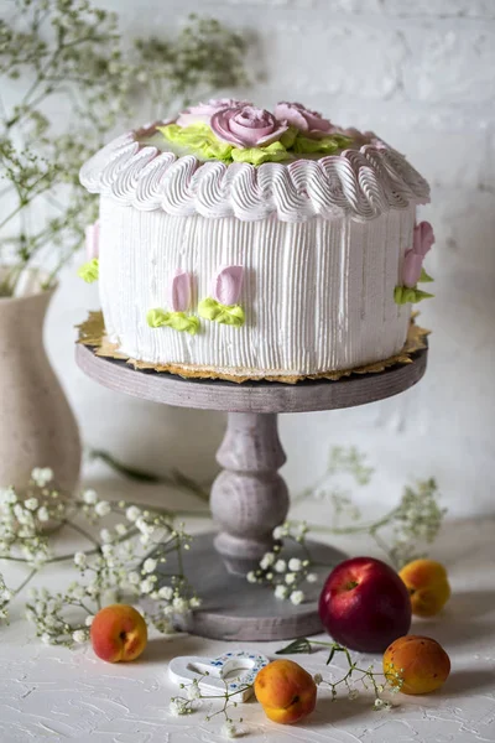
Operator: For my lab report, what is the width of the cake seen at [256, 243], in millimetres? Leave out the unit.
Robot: 241
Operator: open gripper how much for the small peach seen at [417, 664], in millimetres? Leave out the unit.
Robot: 48
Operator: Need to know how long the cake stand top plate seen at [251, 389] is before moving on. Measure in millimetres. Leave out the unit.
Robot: 240
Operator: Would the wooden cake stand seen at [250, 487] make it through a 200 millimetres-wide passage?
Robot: no
